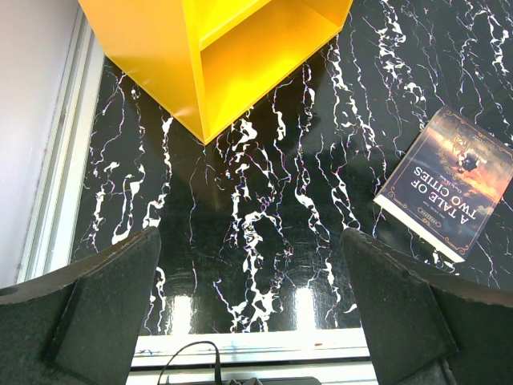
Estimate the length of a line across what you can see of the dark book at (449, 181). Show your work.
Actual size ≈ 14.6 cm
Opposite edges: (407, 152), (491, 211)
Apparent size = √((491 − 407)² + (211 − 152)²) = 103 px
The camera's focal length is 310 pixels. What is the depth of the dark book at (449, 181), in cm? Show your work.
Distance = focal length × actual size / apparent size = 310 × 14.6 / 103 = 43.9 cm
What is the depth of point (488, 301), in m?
0.063
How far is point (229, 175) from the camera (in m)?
0.462
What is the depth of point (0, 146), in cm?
38.5
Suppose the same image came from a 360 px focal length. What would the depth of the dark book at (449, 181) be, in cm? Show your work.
Distance = focal length × actual size / apparent size = 360 × 14.6 / 103 = 51.0 cm
